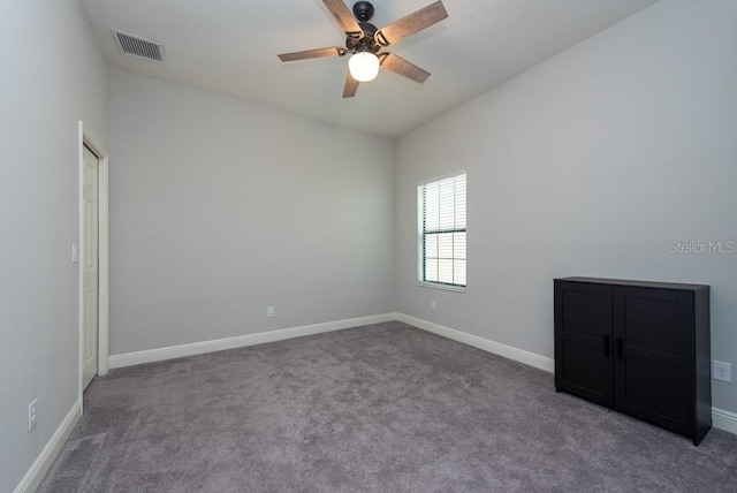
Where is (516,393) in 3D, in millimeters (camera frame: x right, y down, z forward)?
(1200, 1190, 2639)

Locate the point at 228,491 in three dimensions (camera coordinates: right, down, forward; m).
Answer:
(-0.69, 1.20, 1.60)

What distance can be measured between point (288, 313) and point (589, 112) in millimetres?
3827

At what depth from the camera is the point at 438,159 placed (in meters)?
4.39

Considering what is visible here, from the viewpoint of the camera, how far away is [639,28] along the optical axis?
96.2 inches

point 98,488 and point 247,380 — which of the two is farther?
point 247,380

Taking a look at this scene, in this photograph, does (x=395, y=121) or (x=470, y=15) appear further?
(x=395, y=121)

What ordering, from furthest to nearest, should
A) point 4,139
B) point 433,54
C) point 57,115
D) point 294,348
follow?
point 294,348 > point 433,54 > point 57,115 > point 4,139

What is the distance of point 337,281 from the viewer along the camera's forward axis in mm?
4637

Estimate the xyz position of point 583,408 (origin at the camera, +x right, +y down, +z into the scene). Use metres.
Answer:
(1.58, 1.19, 2.39)

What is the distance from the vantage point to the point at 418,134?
475 cm

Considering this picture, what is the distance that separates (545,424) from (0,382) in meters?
2.91

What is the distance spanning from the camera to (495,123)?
3584 millimetres

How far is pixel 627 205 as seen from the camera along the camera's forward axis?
2.54 m

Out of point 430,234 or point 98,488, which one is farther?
point 430,234

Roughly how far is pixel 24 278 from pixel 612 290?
348cm

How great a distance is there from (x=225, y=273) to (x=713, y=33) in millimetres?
4597

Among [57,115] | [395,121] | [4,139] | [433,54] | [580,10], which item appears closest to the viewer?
[4,139]

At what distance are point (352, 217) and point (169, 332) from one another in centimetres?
267

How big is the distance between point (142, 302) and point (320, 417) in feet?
7.65

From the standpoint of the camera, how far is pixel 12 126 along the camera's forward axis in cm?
148

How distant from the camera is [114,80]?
10.6 ft

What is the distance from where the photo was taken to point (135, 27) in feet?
8.61
